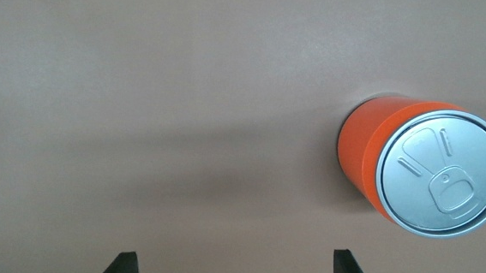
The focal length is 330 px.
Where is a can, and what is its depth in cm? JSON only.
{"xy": [426, 161], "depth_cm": 41.7}
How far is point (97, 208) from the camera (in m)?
0.659
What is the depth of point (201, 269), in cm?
67.0
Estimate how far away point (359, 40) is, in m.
0.589
